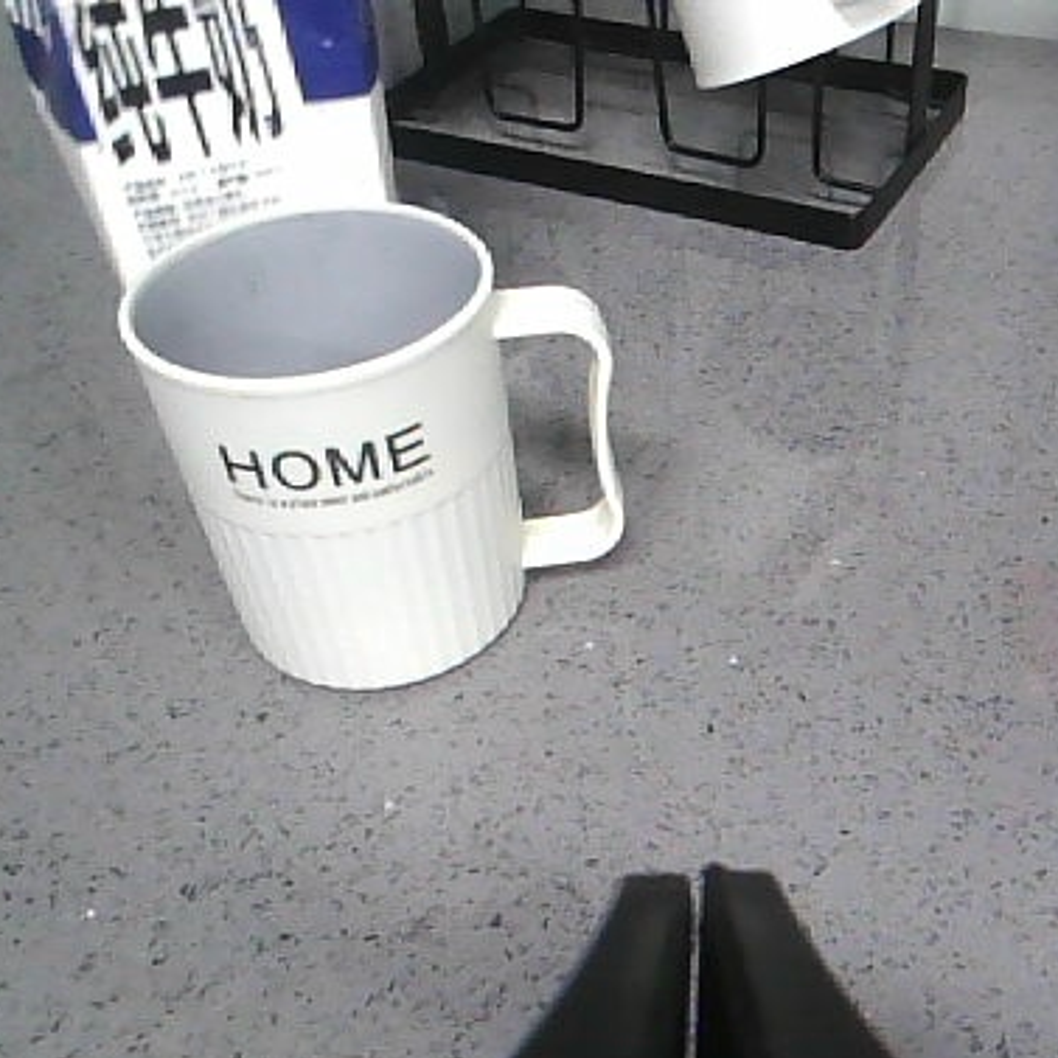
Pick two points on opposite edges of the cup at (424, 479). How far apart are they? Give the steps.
Real size ≈ 11.6 cm
Edge pixels: (311, 209), (492, 641)
Size in the image = √((492 − 311)² + (641 − 209)²) = 468 px
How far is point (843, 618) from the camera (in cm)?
37.1
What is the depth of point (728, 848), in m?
0.318
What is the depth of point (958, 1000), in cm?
28.9
